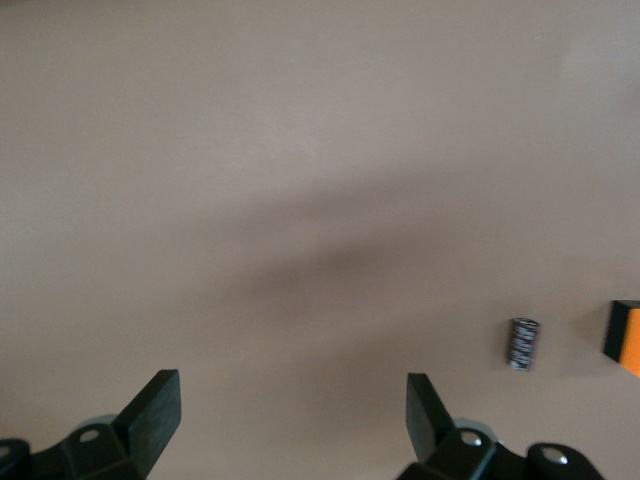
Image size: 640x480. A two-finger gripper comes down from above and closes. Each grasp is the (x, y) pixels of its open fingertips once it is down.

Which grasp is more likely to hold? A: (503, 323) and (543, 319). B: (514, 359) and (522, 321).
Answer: A

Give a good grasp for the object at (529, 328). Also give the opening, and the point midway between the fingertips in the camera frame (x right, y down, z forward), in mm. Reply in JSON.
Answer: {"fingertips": [[497, 333], [544, 335]], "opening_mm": 64, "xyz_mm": [257, 120, 497]}

